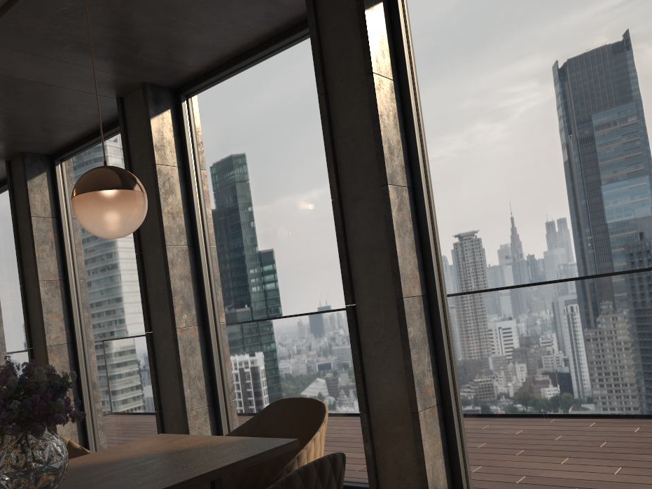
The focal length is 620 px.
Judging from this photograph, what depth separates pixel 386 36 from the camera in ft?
11.6

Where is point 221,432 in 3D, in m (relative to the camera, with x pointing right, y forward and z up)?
(-0.77, 4.48, -1.39)

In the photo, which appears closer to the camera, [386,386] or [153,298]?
[386,386]

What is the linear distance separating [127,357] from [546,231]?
3729mm

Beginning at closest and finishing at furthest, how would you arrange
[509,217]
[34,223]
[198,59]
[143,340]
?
[509,217] < [198,59] < [143,340] < [34,223]

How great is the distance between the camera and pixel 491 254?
3241 millimetres

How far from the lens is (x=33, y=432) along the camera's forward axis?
1610 mm

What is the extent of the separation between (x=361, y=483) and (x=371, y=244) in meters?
1.53

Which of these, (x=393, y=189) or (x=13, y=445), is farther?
(x=393, y=189)

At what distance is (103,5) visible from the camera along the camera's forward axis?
3508mm

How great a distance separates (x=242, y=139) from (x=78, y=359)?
2839 mm

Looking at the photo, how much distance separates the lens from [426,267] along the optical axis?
3432mm

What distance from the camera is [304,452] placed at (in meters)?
2.21

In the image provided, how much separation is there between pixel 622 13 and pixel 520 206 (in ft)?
3.09

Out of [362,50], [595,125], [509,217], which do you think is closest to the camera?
[595,125]

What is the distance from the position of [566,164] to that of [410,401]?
4.59 feet

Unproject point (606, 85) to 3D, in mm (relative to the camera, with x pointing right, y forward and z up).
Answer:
(1278, 2920, 722)

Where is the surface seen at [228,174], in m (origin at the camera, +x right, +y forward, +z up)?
(-0.70, 4.48, 0.50)

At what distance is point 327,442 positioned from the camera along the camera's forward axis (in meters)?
3.91

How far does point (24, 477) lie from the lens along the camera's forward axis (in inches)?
62.8

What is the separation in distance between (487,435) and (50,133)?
434cm

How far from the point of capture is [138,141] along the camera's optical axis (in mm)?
4700

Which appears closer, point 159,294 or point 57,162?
point 159,294
